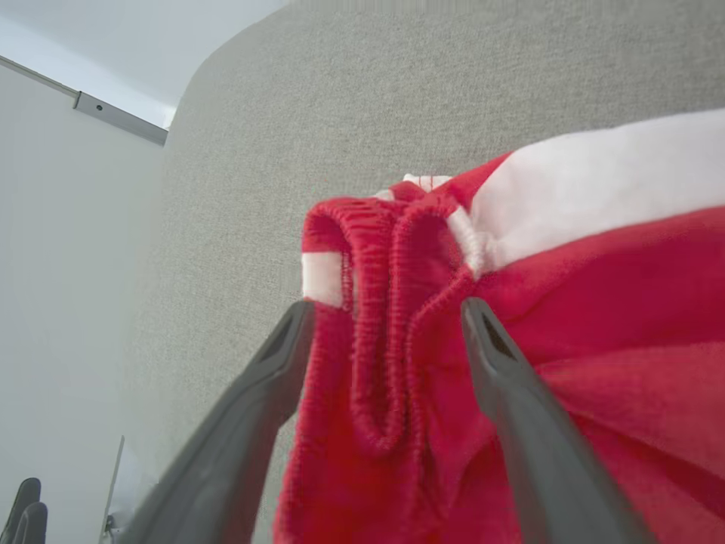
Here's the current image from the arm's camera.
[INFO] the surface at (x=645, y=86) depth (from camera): 12.0 cm
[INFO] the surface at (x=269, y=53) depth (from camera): 34.2 cm
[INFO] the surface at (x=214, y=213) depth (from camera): 33.6 cm
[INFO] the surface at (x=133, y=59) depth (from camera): 73.2 cm
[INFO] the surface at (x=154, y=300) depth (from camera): 40.4 cm
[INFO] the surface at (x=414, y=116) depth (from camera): 19.4 cm
